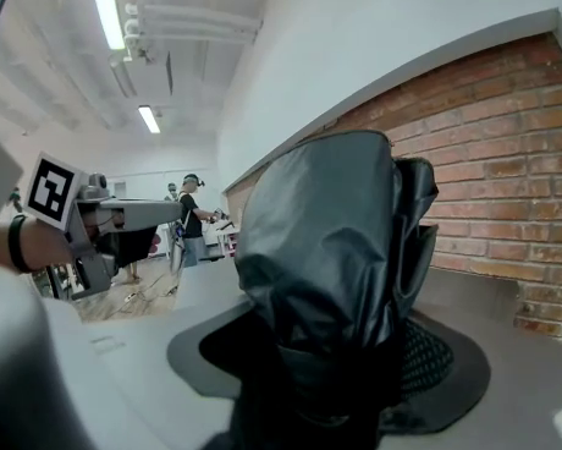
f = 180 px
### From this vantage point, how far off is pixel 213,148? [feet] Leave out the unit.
13.0

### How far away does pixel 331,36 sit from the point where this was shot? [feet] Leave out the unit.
1.7

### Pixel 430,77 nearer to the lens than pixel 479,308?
No

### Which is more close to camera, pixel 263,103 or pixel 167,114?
pixel 263,103

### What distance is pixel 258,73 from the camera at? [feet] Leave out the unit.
4.4

